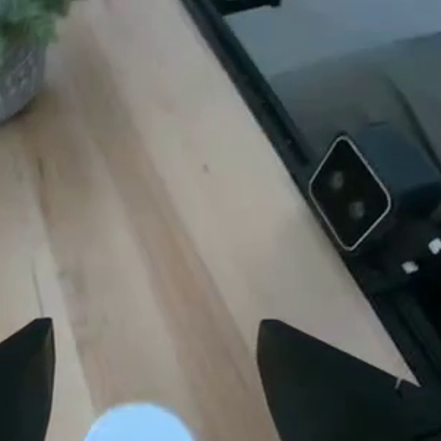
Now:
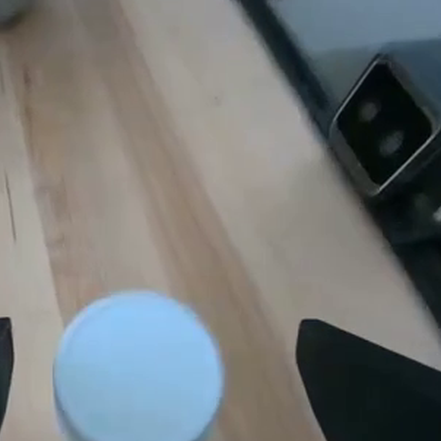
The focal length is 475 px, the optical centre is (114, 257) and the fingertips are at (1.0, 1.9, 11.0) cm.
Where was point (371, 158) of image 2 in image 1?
[343, 221]
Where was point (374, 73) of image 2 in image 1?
[338, 148]
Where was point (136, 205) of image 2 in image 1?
[141, 278]
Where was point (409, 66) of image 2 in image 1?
[365, 146]
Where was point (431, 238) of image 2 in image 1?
[404, 287]
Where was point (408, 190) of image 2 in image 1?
[377, 248]
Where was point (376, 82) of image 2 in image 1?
[340, 155]
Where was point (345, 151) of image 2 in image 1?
[321, 211]
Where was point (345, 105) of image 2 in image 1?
[317, 173]
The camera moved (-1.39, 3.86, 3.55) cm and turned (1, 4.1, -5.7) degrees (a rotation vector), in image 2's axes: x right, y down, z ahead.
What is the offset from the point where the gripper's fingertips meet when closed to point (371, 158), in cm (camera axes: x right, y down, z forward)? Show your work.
Same point in image 1: (343, 221)
Lens distortion: small
Without the rotation = (343, 221) rotated by (-1, -4.1, 5.7) degrees = (304, 251)
Parallax in y = 251 − 158 = 93 px
Pixels from centre = 251 − 257 = -6 px
Depth = (focal length × move down − pixels from centre × move ahead) / parallax = (475 × 3.86 − (-6) × 3.55) / 93 = (1833.5 − (-21.3)) / 93 = 1854.8 / 93 = 19.9 cm
Right of the camera = (x − centre x) × depth / focal length = (371 − 114) × 19.9 / 475 = 10.8 cm
Down from the camera = (y − centre y) × depth / focal length = (158 − 257) × 19.9 / 475 = -4.1 cm
From the fingertips = (right, down, depth) − fingertips = (10.8, -4.1, 19.9) − (1.0, 1.9, 11.0) = (9.8, -6.0, 8.9) cm
Would the fingertips close on that exact spot? no
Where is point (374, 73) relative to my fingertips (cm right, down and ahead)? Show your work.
Same point in image 1: (338, 148)
Lens distortion: small
Without the rotation = (338, 148) rotated by (-1, -4.1, 5.7) degrees = (306, 180)
Parallax in y = 180 − 73 = 107 px
Pixels from centre = 180 − 257 = -77 px
Depth = (focal length × move down − pixels from centre × move ahead) / parallax = (475 × 3.86 − (-77) × 3.55) / 107 = (1833.5 − (-273.35)) / 107 = 2106.85 / 107 = 19.7 cm
Right of the camera ≈ 11.0 cm
Down from the camera ≈ -7.7 cm
From the fingertips = (right, down, depth) − fingertips = (11.0, -7.7, 19.7) − (1.0, 1.9, 11.0) = (10.0, -9.6, 8.7) cm
Would the fingertips close on that exact spot? no
